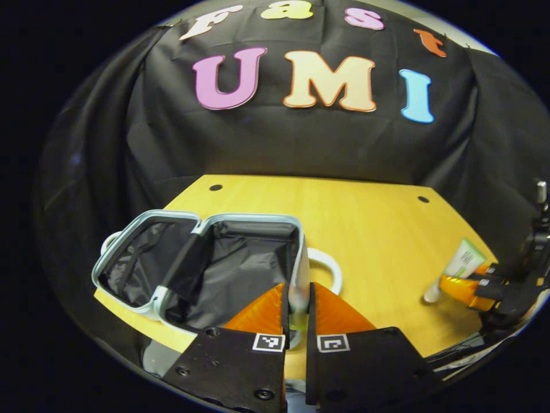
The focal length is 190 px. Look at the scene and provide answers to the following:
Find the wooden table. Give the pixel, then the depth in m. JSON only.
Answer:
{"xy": [366, 230], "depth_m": 0.450}

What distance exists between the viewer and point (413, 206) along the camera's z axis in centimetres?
53.2

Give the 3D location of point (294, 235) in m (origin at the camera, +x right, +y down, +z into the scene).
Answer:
(0.042, 0.071, 0.390)

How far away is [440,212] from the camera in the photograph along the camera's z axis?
482 millimetres

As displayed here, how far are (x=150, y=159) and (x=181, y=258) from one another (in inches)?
29.89

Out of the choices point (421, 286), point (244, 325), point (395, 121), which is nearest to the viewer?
point (244, 325)

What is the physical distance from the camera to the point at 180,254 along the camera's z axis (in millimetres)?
308

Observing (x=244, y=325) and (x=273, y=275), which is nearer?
(x=244, y=325)

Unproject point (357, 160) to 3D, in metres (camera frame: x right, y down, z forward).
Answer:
(0.329, -0.216, 0.666)

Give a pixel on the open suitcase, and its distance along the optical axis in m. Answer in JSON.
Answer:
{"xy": [205, 258], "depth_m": 0.352}

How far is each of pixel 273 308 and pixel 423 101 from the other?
0.863 m

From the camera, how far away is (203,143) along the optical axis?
28.37 inches

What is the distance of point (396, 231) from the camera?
0.432 meters

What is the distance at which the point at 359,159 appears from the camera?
66.1 cm

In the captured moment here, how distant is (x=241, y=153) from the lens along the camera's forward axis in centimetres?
72.6

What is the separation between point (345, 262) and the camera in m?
0.364

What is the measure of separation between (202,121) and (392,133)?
77.4 cm

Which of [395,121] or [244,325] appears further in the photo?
[395,121]

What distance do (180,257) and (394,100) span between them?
33.44 inches
